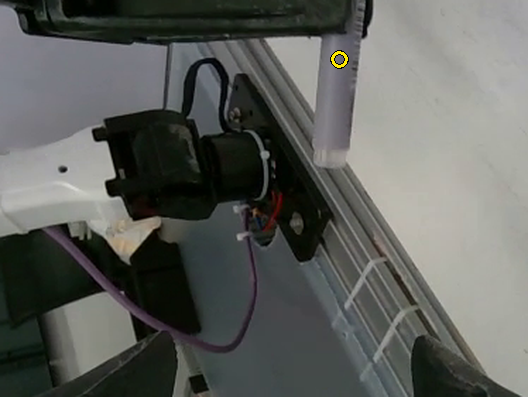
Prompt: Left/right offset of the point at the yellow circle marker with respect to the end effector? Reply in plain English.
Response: For the point at the yellow circle marker: 0.012 m to the right.

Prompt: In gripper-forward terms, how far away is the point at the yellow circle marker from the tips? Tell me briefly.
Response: Roughly 0.061 m.

